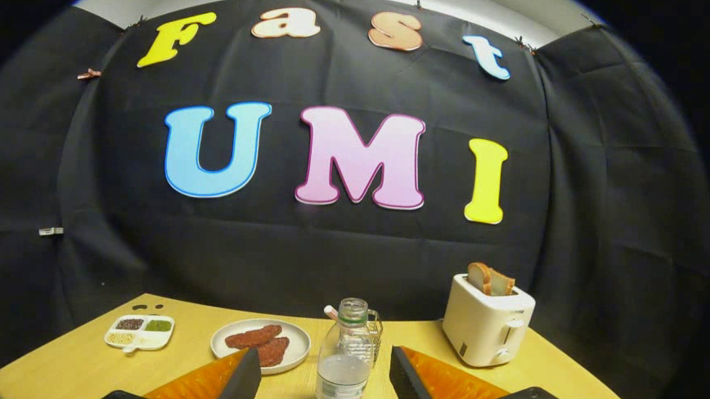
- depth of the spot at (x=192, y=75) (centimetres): 63.0
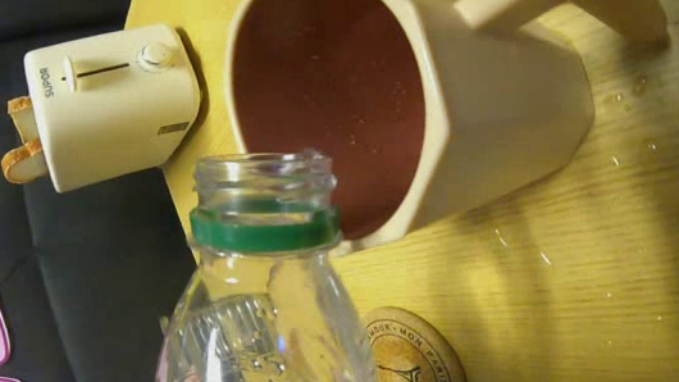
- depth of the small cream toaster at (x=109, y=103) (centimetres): 31.4
